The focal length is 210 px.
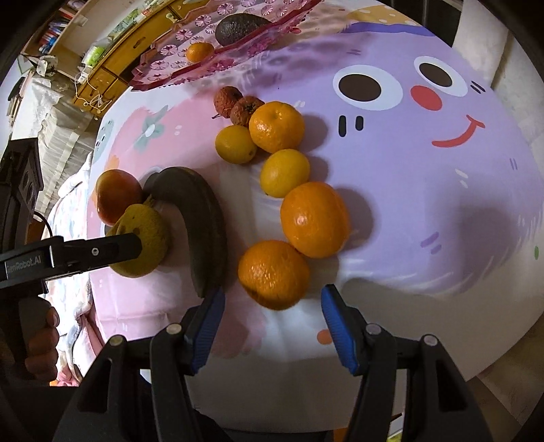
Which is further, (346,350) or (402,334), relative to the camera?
(402,334)

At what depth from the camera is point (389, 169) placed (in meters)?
0.13

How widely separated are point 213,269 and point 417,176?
0.550 feet

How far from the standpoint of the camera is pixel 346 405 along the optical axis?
0.393ft

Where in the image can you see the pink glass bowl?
[177,73]

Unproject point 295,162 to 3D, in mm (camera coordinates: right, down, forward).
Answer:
(15, -47, 130)

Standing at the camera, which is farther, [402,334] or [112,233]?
[112,233]

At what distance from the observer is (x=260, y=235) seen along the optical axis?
15.9 centimetres

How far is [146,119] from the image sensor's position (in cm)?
24.5

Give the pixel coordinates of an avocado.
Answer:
(239, 27)

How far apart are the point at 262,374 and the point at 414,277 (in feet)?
0.46

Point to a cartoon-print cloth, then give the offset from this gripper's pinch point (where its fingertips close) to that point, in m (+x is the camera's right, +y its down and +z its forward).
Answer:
[424, 177], offset (0.113, -0.079, -0.008)

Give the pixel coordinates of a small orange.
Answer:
(200,52)

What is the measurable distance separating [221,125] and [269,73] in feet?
0.27

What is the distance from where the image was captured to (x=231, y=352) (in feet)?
0.52

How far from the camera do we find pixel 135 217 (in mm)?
146

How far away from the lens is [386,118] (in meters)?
0.13

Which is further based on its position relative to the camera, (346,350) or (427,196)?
(427,196)

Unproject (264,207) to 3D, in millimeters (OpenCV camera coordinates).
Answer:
(-7, -20, 161)

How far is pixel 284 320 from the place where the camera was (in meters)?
0.15

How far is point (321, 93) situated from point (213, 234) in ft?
0.51
